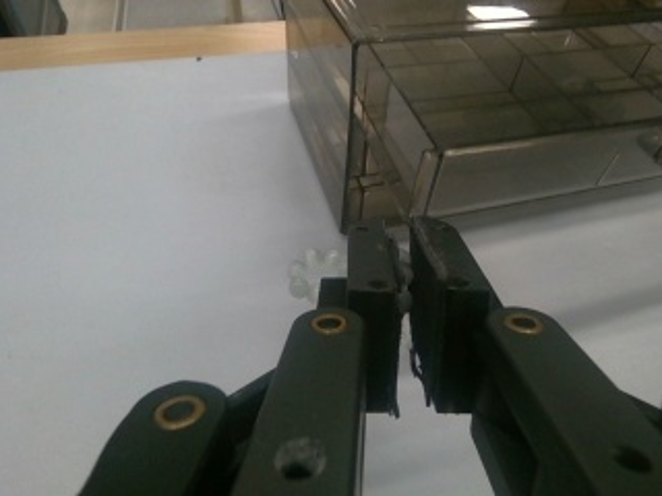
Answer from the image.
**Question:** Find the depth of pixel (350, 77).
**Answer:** Roughly 17.0 cm from the viewpoint.

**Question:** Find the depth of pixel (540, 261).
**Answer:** Roughly 23.2 cm from the viewpoint.

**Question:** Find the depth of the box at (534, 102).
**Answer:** Roughly 20.6 cm from the viewpoint.

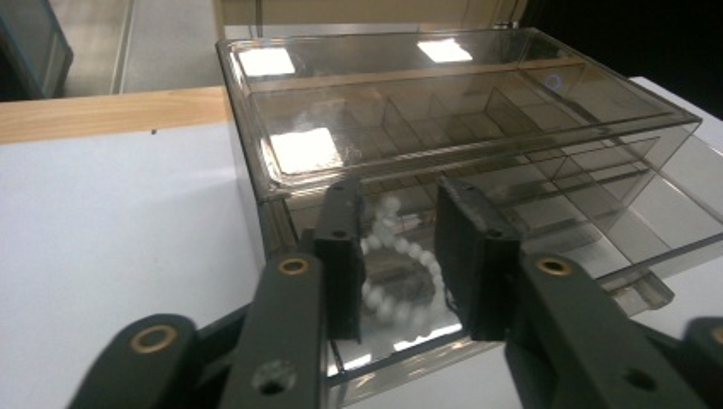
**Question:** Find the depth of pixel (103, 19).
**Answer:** Roughly 200.1 cm from the viewpoint.

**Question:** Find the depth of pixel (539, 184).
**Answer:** Roughly 20.0 cm from the viewpoint.

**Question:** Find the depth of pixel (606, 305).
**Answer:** Roughly 6.1 cm from the viewpoint.

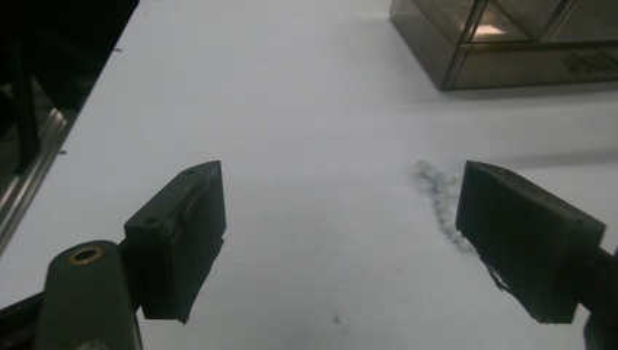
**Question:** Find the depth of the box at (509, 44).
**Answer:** Roughly 21.8 cm from the viewpoint.

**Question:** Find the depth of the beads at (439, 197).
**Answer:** Roughly 17.8 cm from the viewpoint.

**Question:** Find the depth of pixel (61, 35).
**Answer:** Roughly 112.5 cm from the viewpoint.

